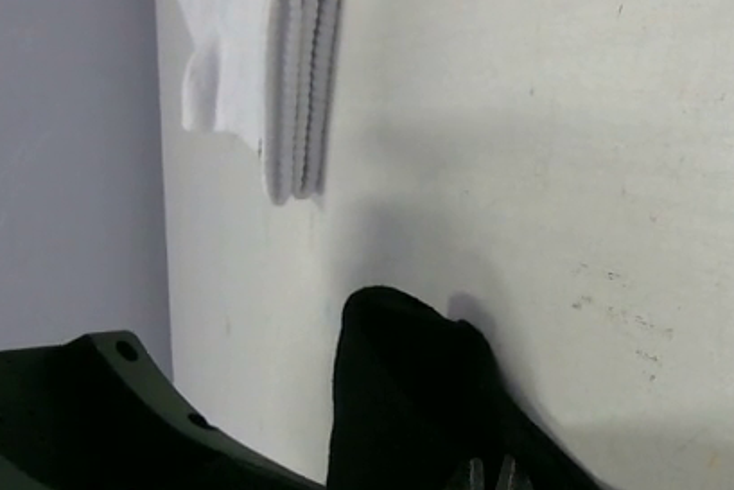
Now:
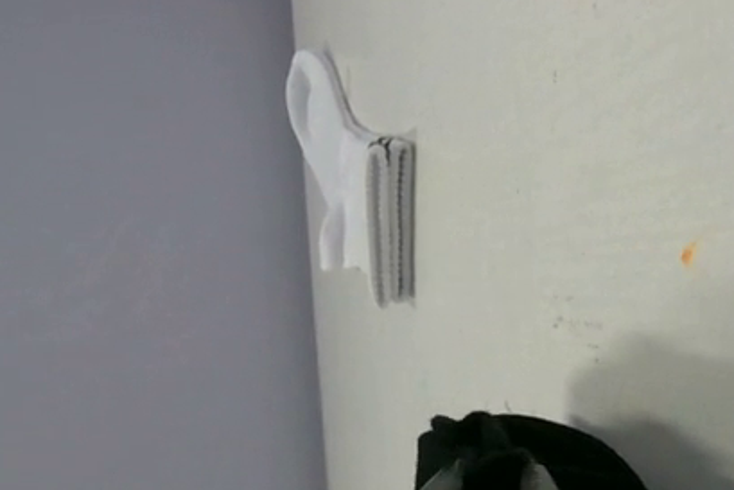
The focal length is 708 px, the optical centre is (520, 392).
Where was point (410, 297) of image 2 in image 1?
[316, 194]
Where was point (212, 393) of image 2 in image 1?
[27, 257]
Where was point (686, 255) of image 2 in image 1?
out of view
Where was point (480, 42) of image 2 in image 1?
out of view
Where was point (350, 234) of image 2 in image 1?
[229, 87]
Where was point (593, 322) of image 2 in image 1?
[654, 323]
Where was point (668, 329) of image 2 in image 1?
out of view
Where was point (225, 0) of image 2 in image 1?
out of view
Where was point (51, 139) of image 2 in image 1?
out of view
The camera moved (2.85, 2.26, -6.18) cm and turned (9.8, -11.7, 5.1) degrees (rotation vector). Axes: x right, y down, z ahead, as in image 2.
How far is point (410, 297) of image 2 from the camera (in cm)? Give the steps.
Match in image 1: (316, 194)
Lens distortion: small
With the camera's turn undone = (316, 194) rotated by (-9.8, 11.7, -5.1) degrees = (459, 336)
Disparity in x = 459 − 410 = 49 px
Pixels from centre = 459 − 520 = -61 px
Depth = (focal length × move right − pixels from centre × move ahead) / disparity = (708 × 2.85 − (-61) × (-6.18)) / 49 = (2017.8 − 376.98) / 49 = 1640.82 / 49 = 33.5 cm
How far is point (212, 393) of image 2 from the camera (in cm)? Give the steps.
Match in image 1: (27, 257)
Lens distortion: too large to triangulate
Depth ≈ 69.7 cm
